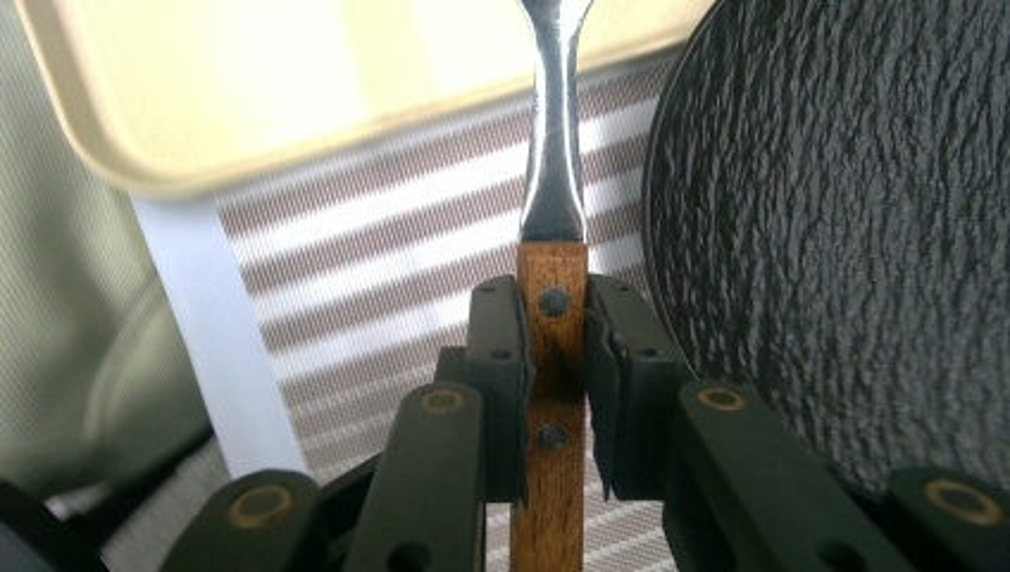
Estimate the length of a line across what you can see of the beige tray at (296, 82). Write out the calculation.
Physical size ≈ 15.1 cm
Edges: (53, 98), (491, 98)
Apparent size = 491 − 53 = 438 px
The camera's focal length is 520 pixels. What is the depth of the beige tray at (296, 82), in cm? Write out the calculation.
Distance from the camera = focal length × physical size / apparent size = 520 × 15.1 / 438 = 17.9 cm
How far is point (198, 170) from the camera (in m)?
0.189
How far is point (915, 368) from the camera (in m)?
0.192
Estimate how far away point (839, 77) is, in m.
0.184
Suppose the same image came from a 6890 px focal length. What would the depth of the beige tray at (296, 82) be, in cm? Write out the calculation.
Distance from the camera = focal length × physical size / apparent size = 6890 × 15.1 / 438 = 237.5 cm
